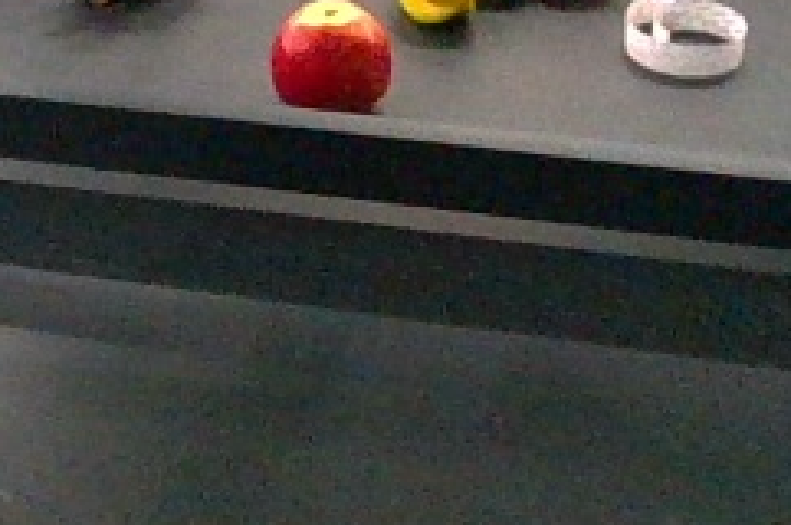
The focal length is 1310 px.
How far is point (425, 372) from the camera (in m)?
0.763
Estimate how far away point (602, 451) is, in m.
0.702
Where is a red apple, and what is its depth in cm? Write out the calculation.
Position in the image: (333, 63)
Endpoints: (274, 54), (388, 54)
Size in pixels = 388 − 274 = 114 px
Physical size ≈ 8.9 cm
Distance = focal length × physical size / size in pixels = 1310 × 8.9 / 114 = 102.3 cm
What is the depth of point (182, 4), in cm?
122.4
